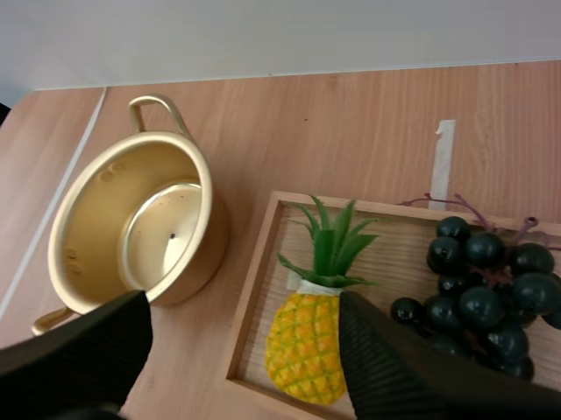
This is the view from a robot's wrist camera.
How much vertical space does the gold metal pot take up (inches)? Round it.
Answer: Its top is 3 inches up.
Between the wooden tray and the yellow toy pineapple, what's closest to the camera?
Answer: The yellow toy pineapple is closest.
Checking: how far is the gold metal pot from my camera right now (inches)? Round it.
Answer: About 14 inches.
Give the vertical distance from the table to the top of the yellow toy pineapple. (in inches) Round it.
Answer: Its top is 3 inches up.
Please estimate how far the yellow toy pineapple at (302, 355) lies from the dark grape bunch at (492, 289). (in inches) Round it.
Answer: They're about 5 inches apart.
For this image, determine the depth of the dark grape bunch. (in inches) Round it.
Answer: Close to 8 inches.
